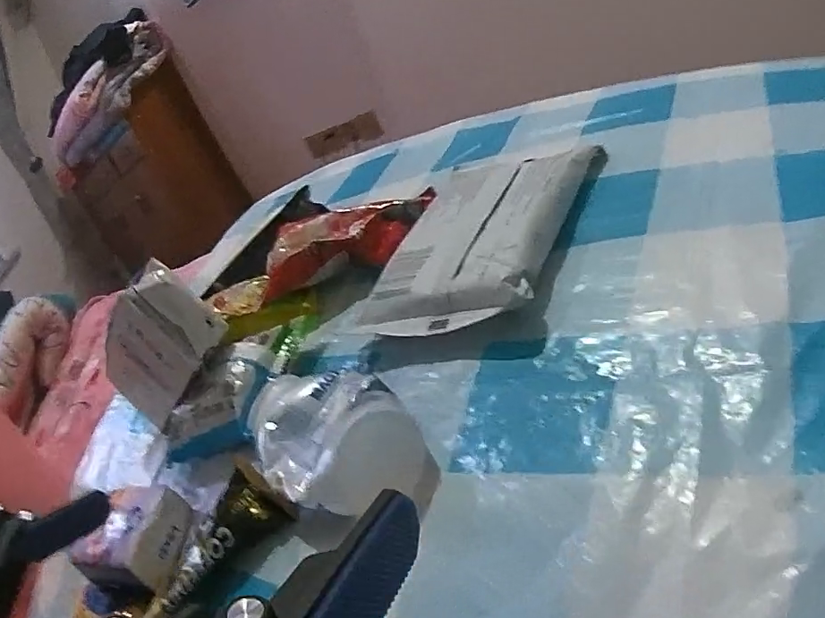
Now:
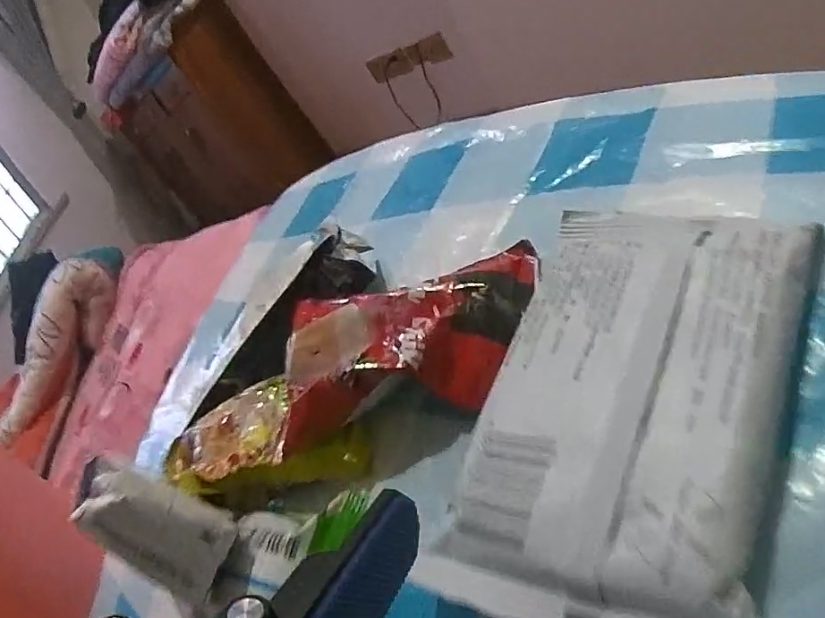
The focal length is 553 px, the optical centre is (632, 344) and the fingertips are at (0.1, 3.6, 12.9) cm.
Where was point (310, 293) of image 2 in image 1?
[289, 219]
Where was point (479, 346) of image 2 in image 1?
[396, 228]
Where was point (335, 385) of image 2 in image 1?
[304, 254]
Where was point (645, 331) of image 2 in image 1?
[488, 198]
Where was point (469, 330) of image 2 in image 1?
[392, 220]
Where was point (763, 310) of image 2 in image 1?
[553, 175]
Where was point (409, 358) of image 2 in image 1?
[354, 233]
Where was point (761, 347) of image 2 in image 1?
[548, 188]
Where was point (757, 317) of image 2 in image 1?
[548, 178]
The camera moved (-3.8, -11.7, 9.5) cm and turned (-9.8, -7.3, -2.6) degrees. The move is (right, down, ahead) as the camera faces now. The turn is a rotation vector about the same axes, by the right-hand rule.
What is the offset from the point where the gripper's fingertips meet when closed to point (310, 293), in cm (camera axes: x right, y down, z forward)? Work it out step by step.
In image 1: (289, 219)
Lens distortion: too large to triangulate
Depth by eye: about 20.9 cm
Right of the camera: about -13.9 cm
Down from the camera: about -2.2 cm
Offset = (right, down, depth) - fingertips = (-13.9, -2.2, 20.9) - (0.1, 3.6, 12.9) = (-14.0, -5.8, 8.0) cm
Between the fingers? no
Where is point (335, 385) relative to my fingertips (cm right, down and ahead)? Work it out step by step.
In image 1: (304, 254)
Lens distortion: too large to triangulate
Depth by eye: about 17.9 cm
Right of the camera: about -10.8 cm
Down from the camera: about 1.5 cm
Offset = (right, down, depth) - fingertips = (-10.8, 1.5, 17.9) - (0.1, 3.6, 12.9) = (-10.9, -2.1, 5.0) cm
Between the fingers? no
